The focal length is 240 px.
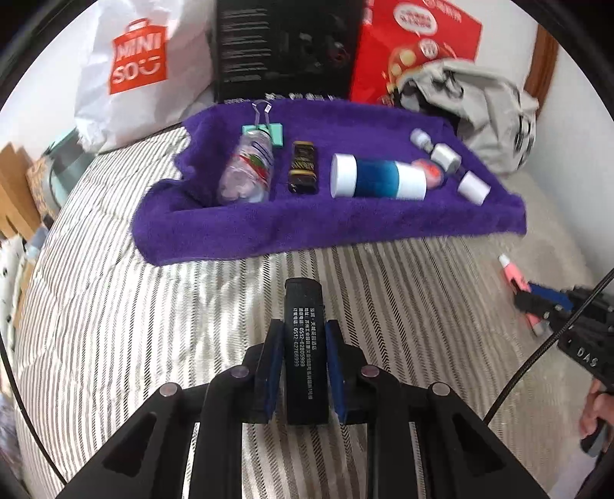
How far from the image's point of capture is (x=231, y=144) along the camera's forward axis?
0.722 feet

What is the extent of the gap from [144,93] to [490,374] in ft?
1.495

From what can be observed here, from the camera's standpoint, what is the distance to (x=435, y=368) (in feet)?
0.395

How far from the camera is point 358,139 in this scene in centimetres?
25.1

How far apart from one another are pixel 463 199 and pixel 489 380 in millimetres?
187

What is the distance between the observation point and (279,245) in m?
0.150

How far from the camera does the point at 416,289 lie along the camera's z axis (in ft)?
0.494

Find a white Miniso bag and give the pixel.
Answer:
[134,69]

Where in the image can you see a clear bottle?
[250, 169]

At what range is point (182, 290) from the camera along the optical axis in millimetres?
140

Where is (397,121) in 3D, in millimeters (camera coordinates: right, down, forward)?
(133, -205, 268)

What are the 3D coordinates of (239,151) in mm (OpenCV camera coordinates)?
(-48, -85, 156)

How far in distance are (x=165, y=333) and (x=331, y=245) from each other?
0.407 feet

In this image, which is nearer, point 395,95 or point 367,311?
point 367,311

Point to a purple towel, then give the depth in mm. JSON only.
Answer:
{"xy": [345, 227], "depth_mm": 148}

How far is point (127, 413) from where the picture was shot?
0.091m

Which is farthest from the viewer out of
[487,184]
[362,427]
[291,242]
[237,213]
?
[487,184]

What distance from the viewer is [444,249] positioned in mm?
173

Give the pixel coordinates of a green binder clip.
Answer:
(272, 129)

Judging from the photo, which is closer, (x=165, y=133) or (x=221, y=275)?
(x=221, y=275)

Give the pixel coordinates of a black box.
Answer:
(284,46)

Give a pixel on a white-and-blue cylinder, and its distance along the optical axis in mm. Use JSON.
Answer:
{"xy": [378, 179], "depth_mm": 160}

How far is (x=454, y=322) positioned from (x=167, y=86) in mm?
397
